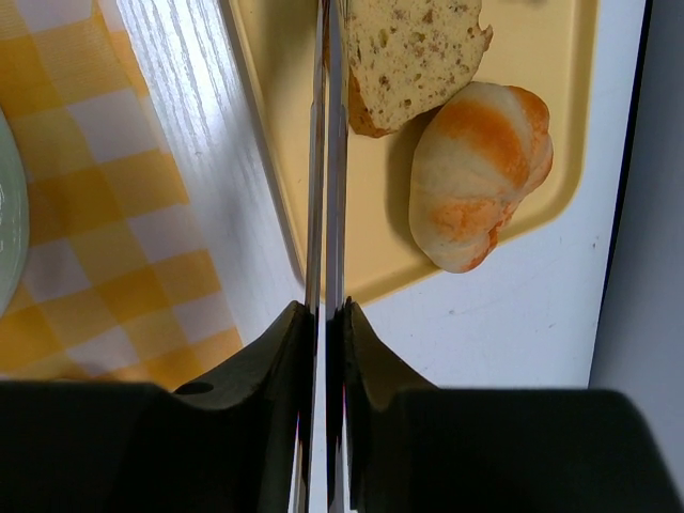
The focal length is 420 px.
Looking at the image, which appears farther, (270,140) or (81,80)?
(270,140)

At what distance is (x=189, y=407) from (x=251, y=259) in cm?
19.1

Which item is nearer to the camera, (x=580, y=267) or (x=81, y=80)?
(x=81, y=80)

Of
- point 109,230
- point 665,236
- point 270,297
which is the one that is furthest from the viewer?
point 665,236

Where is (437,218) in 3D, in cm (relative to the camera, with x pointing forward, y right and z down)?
(22.0, 5.0, -2.3)

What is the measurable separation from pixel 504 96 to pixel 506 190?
0.047 m

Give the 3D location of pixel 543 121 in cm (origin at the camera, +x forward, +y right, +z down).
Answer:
(22.3, 10.8, -7.6)

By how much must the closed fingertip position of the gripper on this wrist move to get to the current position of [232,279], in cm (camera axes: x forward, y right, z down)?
(7.9, -5.4, -0.8)

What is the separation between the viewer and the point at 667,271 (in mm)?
364

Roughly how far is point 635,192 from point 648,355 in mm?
158

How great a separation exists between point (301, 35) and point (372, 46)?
1.35 inches

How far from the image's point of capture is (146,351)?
0.711ft

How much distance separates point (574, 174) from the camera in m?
0.305

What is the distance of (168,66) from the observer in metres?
0.178

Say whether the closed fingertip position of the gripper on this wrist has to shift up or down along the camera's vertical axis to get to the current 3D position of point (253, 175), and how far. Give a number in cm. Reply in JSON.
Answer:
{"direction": "up", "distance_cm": 6.1}

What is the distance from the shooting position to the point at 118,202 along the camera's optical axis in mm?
182

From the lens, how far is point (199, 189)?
20.2 centimetres

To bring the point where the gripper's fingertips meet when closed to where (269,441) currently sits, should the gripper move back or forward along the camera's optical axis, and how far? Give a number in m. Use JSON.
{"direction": "back", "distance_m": 0.071}

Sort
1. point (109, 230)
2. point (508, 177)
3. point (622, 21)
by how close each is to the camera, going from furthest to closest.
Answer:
point (622, 21) > point (508, 177) > point (109, 230)

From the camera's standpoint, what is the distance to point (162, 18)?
0.171 m

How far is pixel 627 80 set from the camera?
307 mm

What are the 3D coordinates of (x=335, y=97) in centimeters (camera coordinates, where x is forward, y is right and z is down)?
(12.6, -0.2, -5.0)

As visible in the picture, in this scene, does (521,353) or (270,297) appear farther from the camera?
(521,353)

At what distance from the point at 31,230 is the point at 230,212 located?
0.277ft

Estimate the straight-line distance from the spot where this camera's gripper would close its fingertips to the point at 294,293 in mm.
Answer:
103

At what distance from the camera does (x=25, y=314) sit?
0.609 feet
